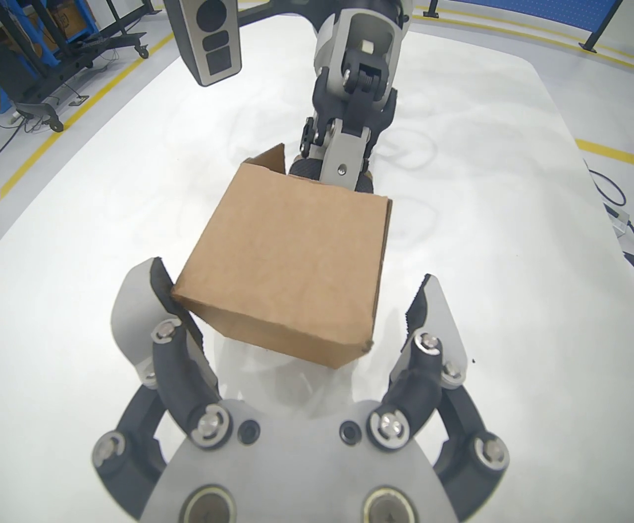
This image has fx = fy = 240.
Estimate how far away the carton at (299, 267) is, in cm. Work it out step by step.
Physical size ≈ 8.3 cm
Opposite edges: (197, 242), (379, 287)
Size in pixels = √((379 - 197)² + (287 - 242)²) = 187 px
Distance = focal length · physical size / size in pixels = 240 · 8.3 / 187 = 10.7 cm
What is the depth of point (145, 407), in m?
0.07
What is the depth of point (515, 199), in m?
0.23
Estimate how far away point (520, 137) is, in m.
0.28
